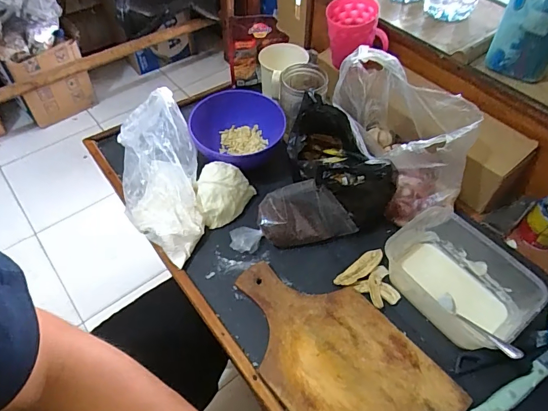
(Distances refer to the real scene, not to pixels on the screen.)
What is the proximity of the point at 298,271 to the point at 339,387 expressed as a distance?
0.528ft

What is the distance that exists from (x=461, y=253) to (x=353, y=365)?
21.0 centimetres

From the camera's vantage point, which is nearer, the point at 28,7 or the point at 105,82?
the point at 28,7

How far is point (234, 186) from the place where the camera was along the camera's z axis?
59.3 centimetres

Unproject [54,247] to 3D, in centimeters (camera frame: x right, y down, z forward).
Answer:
(-77.8, 14.8, 142.7)

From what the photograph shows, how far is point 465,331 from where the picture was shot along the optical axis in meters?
0.48

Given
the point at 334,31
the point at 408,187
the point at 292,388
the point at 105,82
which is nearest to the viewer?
the point at 292,388

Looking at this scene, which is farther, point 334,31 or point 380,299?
point 334,31

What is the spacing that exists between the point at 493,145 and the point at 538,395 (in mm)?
326

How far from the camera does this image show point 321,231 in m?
0.57

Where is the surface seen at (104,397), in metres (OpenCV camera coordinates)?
(-0.132, 0.149, 0.313)

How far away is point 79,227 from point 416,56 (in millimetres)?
1266

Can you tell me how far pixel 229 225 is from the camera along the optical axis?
24.14 inches

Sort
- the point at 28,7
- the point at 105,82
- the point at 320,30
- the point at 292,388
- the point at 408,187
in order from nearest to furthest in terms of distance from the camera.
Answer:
the point at 292,388, the point at 408,187, the point at 320,30, the point at 28,7, the point at 105,82

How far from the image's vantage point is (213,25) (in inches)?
66.29

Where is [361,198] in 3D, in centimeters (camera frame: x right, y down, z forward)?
(11.9, -0.9, 55.1)

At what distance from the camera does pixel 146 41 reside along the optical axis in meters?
1.68

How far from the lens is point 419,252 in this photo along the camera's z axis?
1.846ft

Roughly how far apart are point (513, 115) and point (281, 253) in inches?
15.21

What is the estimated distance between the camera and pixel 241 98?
2.225 ft

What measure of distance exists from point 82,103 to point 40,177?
0.36 m

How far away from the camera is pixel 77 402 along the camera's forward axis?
0.31 metres

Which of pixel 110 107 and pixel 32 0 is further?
pixel 110 107
